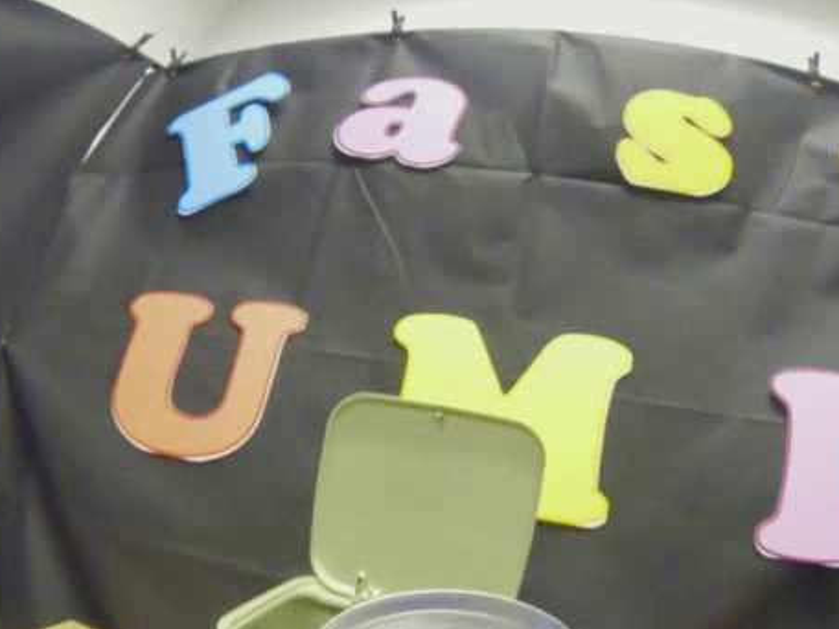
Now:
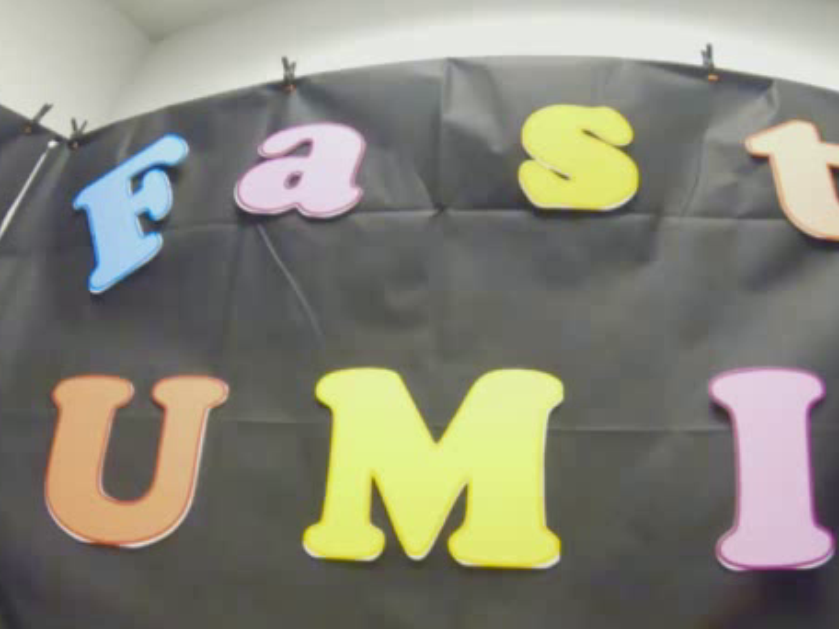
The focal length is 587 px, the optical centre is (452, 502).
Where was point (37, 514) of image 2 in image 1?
[102, 420]
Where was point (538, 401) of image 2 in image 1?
[607, 369]
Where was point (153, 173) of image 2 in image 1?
[252, 107]
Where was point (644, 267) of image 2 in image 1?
[727, 257]
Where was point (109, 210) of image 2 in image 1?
[204, 138]
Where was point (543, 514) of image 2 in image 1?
[597, 476]
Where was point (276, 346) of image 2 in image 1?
[359, 284]
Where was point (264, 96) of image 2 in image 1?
[369, 45]
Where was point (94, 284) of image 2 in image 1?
[183, 206]
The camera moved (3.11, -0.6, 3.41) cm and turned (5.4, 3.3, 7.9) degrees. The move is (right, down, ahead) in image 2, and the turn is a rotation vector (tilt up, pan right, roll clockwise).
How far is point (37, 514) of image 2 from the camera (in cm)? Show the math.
Match in image 1: (102, 420)
Lens distortion: too large to triangulate
Depth ≈ 79.5 cm
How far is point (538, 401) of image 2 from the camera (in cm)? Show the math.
Match in image 1: (607, 369)
Lens distortion: too large to triangulate
Depth ≈ 80.0 cm
